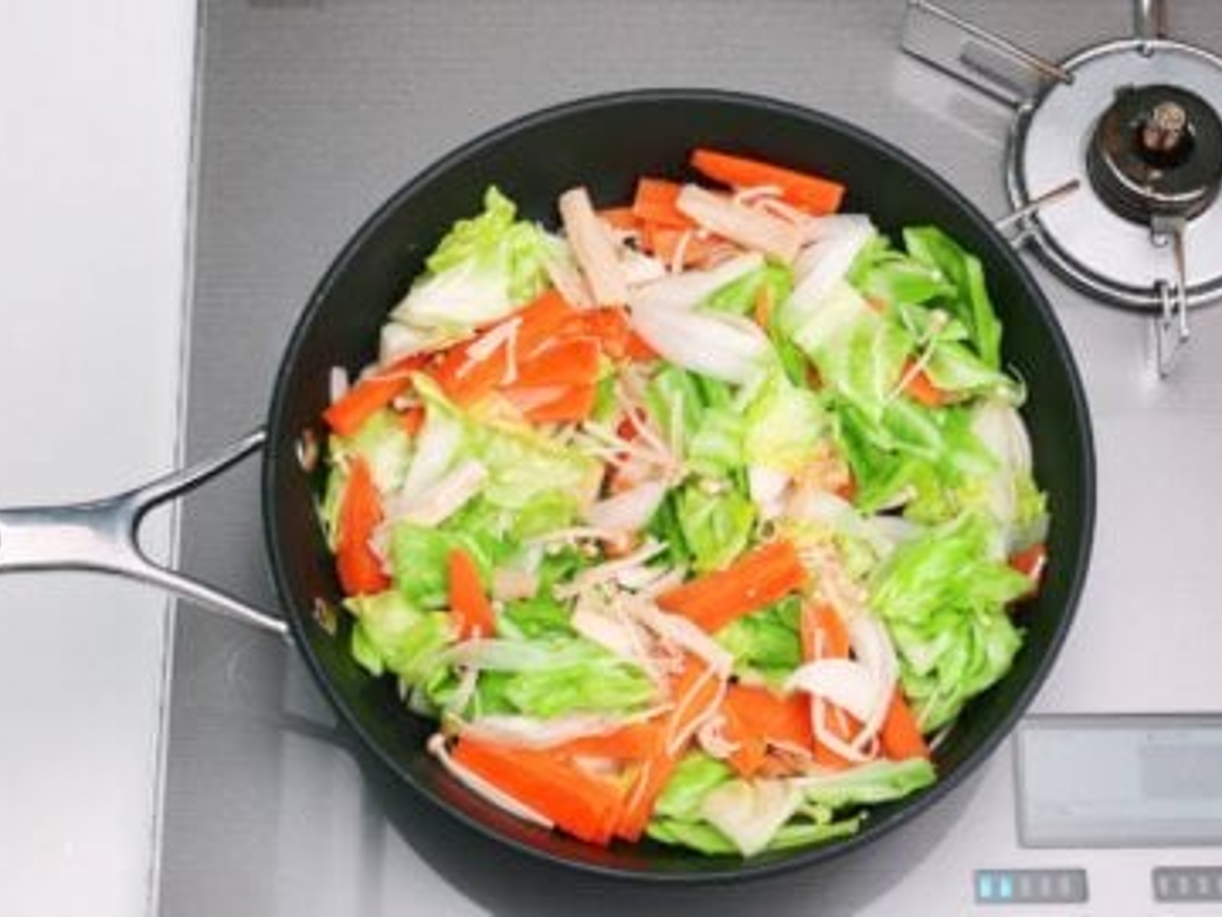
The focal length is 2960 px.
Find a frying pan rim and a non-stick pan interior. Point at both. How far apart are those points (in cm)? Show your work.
Frying pan rim: pixel (575, 110), depth ≈ 101.1 cm
Non-stick pan interior: pixel (612, 174), depth ≈ 104.8 cm
Gap in the image plane ≈ 2.1 cm
Depth gap = 104.8 − 101.1 = 3.7 cm
Distance = √(gap in the image plane² + depth gap²) = √(2.1² + 3.7²) = 4.3 cm
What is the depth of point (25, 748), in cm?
99.3
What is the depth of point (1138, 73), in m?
1.09
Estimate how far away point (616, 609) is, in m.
0.99
